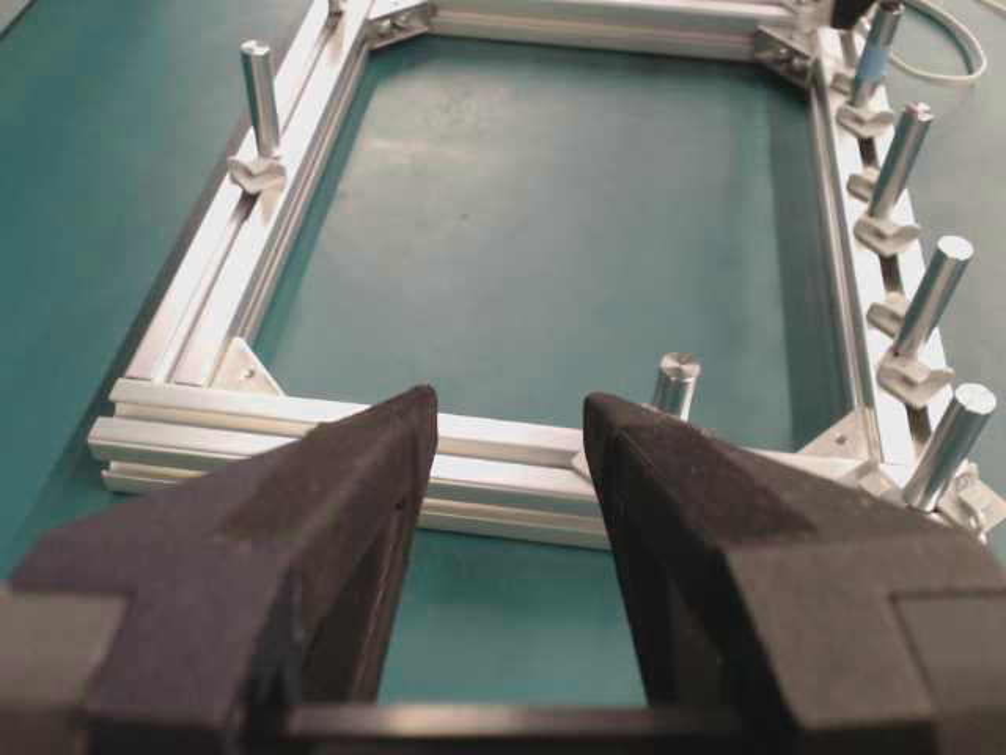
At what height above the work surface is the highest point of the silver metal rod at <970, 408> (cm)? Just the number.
8.2

